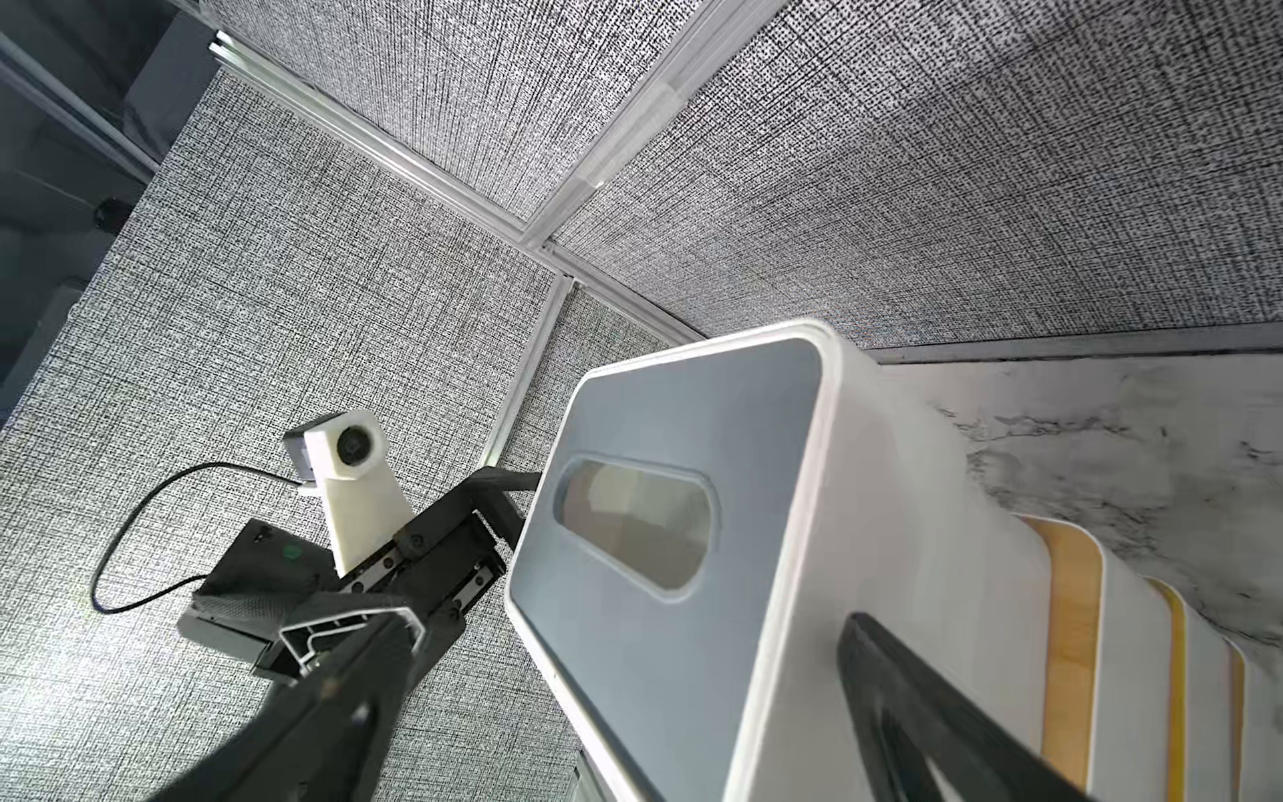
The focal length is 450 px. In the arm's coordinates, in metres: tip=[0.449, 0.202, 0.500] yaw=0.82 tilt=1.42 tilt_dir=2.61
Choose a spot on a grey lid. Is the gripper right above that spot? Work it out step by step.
Grey lid: pixel (652, 649)
Spot straight below the gripper: (717, 673)
Offset right in the picture ≈ -0.024 m
Offset up in the picture ≈ 0.011 m
Picture right, in the arm's axes = (cos(yaw), sin(yaw)) = (cos(0.82), sin(0.82)) = (0.682, 0.731)
Picture up, in the arm's axes = (-sin(yaw), cos(yaw)) = (-0.731, 0.682)
Move = offset right × picture right + offset up × picture up = -0.024 × (0.682, 0.731) + 0.011 × (-0.731, 0.682) = (-0.024, -0.010) m
New position = tip + move = (0.449, 0.202) + (-0.024, -0.010) = (0.425, 0.192) m
Distance to move = √((-0.024)² + (-0.010)²) = 0.026 m
Lined up (within 0.02 m)? 0.026 ≥ 0.02, so no
